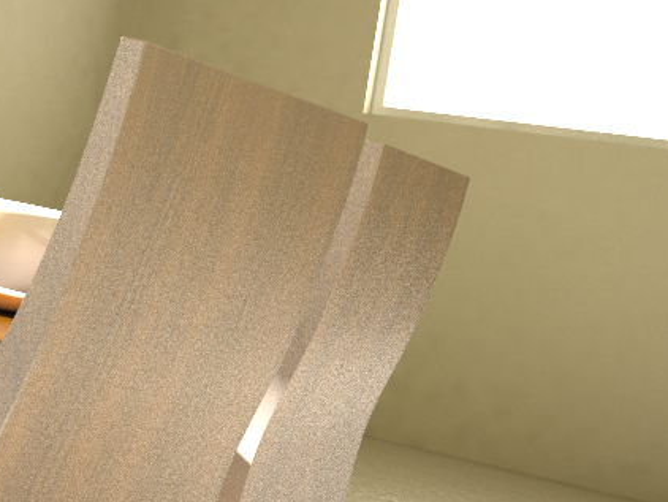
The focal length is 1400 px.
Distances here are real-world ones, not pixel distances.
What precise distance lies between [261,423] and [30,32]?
551cm

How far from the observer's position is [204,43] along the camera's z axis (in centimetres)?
724

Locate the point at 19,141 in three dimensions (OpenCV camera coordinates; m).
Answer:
(-1.50, -0.52, 6.59)

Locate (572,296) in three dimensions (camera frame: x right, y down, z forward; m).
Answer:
(1.06, 0.20, 6.51)

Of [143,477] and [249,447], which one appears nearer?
[143,477]

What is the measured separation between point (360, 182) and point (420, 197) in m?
0.17

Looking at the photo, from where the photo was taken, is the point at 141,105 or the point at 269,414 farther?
the point at 269,414

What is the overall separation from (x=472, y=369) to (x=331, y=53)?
1.68 meters

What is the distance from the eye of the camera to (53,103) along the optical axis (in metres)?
6.80

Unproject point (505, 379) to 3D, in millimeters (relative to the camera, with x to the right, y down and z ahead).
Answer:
(770, 577, 6606)

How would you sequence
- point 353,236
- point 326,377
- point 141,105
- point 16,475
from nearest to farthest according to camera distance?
point 141,105
point 16,475
point 353,236
point 326,377

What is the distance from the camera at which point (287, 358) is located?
51.9 inches

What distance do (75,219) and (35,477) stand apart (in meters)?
0.18

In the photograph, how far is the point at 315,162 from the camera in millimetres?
1032

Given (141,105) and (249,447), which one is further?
(249,447)

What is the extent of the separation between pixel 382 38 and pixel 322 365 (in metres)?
5.74

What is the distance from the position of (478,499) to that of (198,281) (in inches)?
192

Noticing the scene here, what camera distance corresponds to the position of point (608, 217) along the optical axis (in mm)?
6472

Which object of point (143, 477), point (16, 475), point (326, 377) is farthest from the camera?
point (326, 377)

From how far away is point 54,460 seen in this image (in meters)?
0.87

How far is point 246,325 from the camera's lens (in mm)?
1029

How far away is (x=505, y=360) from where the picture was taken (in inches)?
260

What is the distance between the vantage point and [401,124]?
6.84 m
